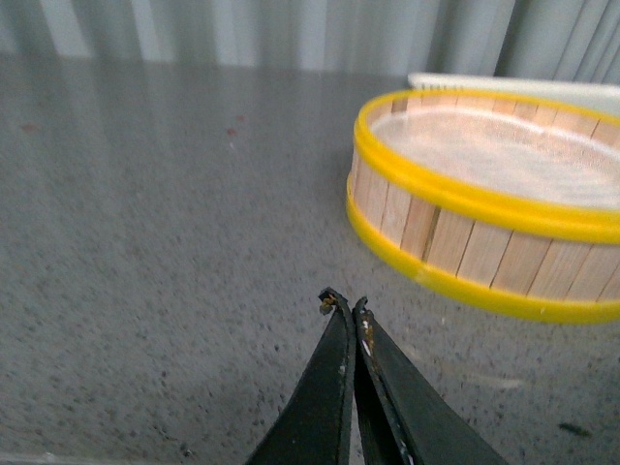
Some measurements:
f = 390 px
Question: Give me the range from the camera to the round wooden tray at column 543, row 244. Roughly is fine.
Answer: Estimated at 7 inches.

